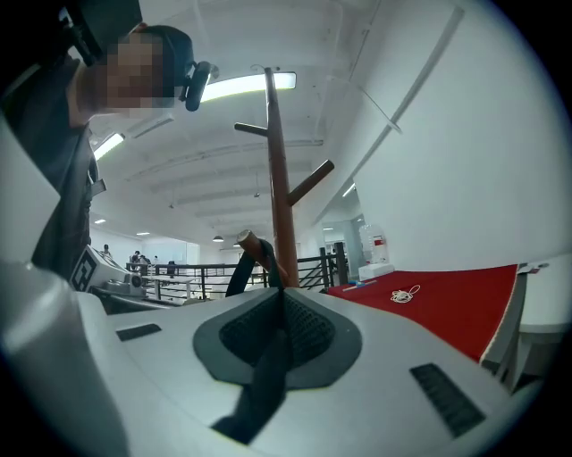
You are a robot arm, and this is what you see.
viewer distance to the surface at (349, 117) - 5 feet
the surface at (385, 263) to the surface at (248, 261) dist - 6 feet
the surface at (385, 263) depth estimate - 4 feet
far object the surface at (248, 180) vs the surface at (195, 162) - The surface at (248, 180)
farther of the surface at (248, 261) and the surface at (171, 234) - The surface at (171, 234)
